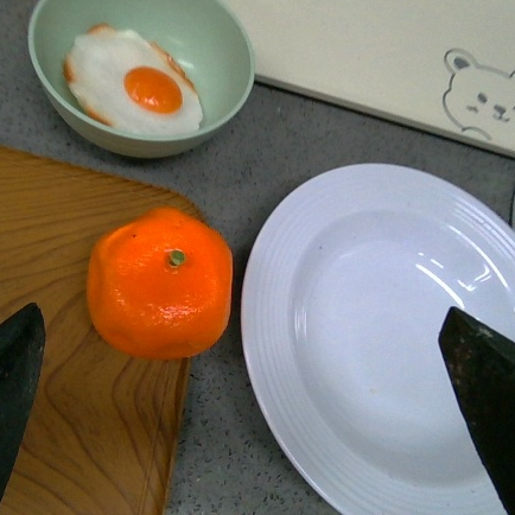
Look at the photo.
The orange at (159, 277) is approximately 6.8 cm in width.
